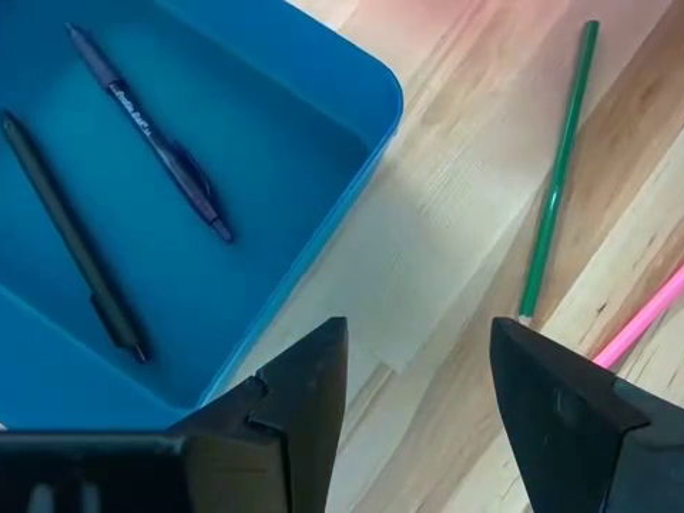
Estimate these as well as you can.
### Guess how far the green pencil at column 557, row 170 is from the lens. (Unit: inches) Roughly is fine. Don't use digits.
Nine inches.

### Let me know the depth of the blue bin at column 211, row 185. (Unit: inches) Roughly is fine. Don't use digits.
Ten inches.

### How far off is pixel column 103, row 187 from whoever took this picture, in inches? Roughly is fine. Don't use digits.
Ten inches.

